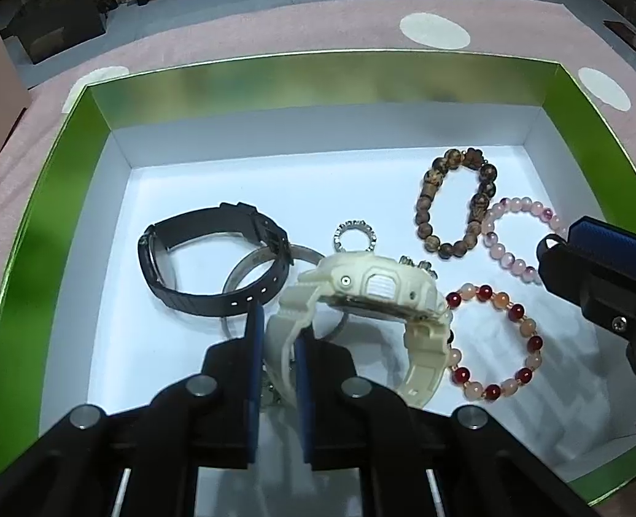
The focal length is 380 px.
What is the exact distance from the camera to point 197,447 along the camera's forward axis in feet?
0.23

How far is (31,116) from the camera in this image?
259 mm

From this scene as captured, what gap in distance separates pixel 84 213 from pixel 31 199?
0.04 m

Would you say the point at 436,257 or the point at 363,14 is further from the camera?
the point at 363,14

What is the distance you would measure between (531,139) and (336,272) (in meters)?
0.20

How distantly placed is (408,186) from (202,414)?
17.6cm

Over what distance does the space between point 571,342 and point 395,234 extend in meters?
0.12

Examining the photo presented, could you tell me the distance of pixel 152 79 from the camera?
0.16 metres

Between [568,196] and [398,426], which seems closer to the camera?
[398,426]

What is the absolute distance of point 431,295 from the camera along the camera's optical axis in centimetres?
11.9

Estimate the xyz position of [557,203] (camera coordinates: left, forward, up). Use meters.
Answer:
(-0.152, 0.201, 0.030)

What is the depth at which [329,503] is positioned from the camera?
13.9cm

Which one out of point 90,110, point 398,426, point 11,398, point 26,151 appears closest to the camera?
point 398,426

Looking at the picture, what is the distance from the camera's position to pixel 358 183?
21.5 centimetres

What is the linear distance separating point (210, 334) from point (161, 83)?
5.12 inches

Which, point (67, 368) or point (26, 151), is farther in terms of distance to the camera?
point (26, 151)

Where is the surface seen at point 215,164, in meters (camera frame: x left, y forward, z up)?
(0.063, 0.222, 0.058)

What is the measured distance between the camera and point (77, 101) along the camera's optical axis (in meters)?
0.15

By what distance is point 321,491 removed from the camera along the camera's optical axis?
142mm

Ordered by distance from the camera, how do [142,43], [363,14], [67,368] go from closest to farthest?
[67,368] < [142,43] < [363,14]

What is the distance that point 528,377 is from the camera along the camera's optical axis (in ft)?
0.52

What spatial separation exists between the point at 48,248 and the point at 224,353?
10.2 centimetres

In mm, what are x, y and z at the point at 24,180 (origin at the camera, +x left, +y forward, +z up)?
(225, 222, 55)
